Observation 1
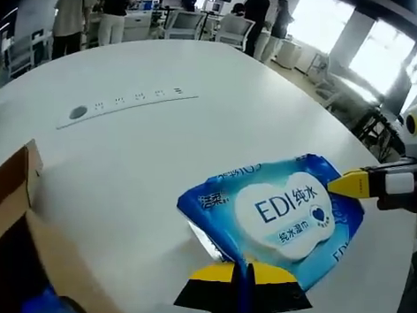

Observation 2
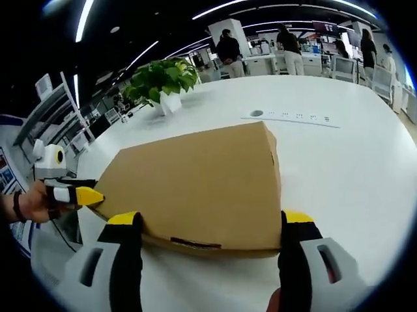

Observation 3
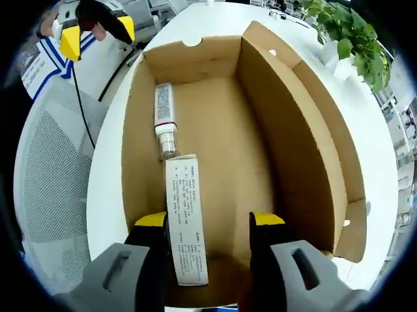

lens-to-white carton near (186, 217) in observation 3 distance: 91 mm.
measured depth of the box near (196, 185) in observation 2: 121 mm.
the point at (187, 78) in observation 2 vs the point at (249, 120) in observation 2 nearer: The point at (249, 120) in observation 2.
